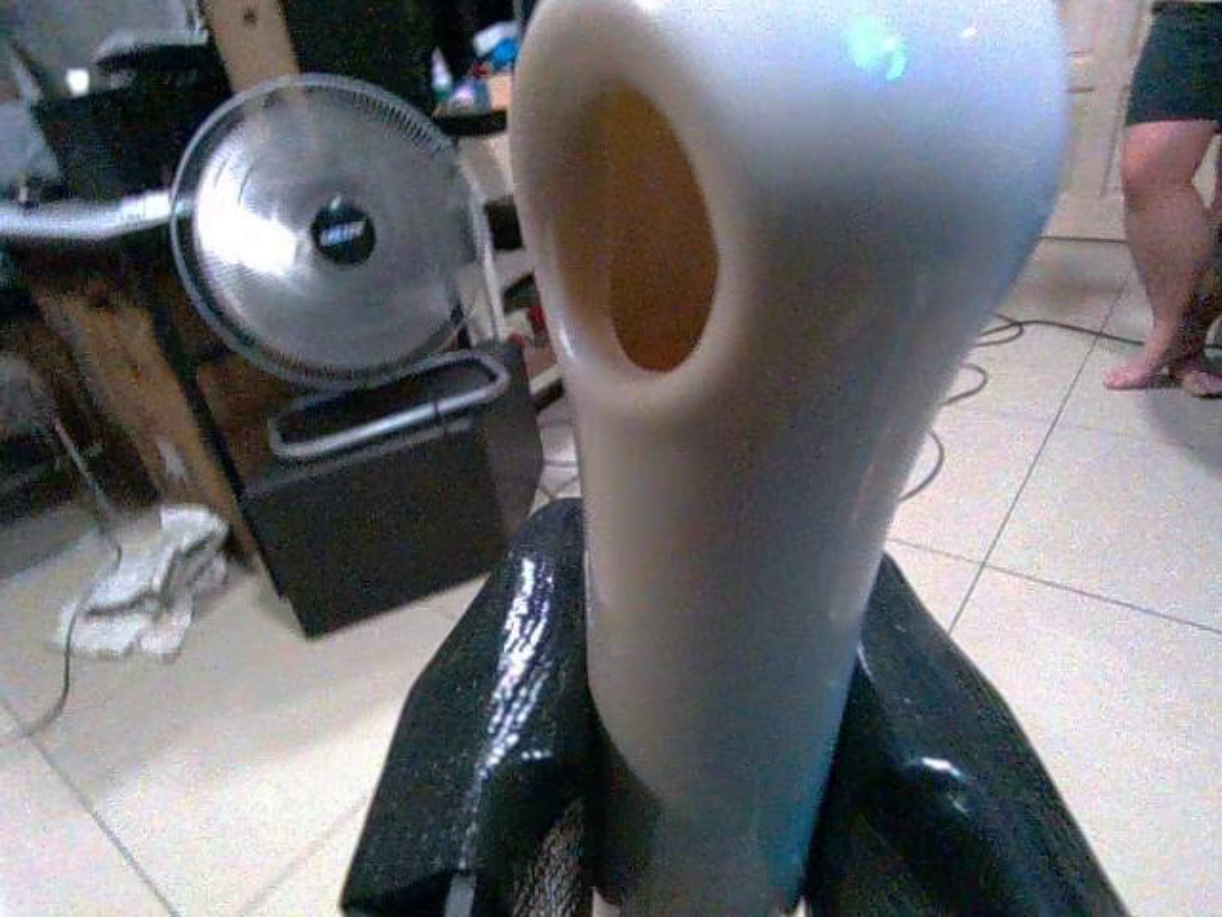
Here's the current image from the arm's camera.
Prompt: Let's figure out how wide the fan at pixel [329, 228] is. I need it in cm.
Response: 41.0 centimetres.

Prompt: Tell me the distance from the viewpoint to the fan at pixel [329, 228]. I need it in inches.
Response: 41.1 inches.

